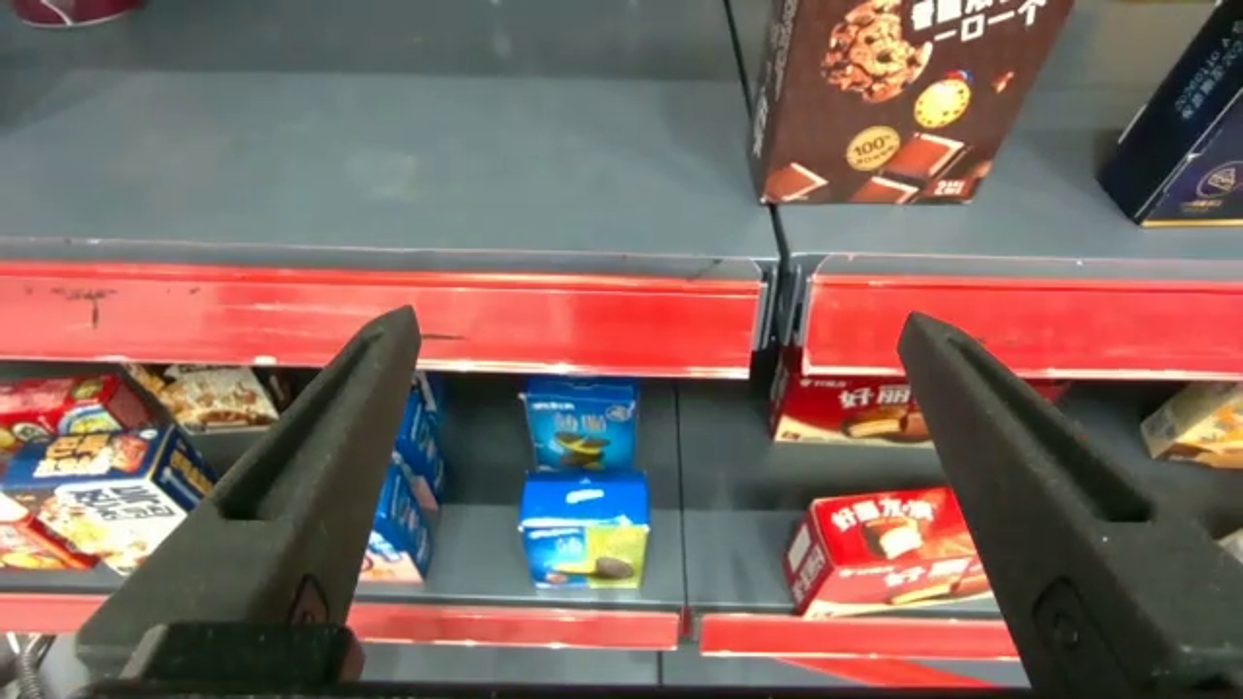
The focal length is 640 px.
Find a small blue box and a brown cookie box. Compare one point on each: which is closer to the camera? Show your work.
Small blue box: at (579, 408), depth ≈ 57.1 cm
Brown cookie box: at (896, 76), depth ≈ 22.2 cm
Depths: 22.2 < 57.1
Closer: brown cookie box
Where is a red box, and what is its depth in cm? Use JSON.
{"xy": [882, 556], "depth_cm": 47.4}
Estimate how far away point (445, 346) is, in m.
0.256
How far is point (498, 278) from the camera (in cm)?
24.3
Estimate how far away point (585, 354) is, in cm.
25.5
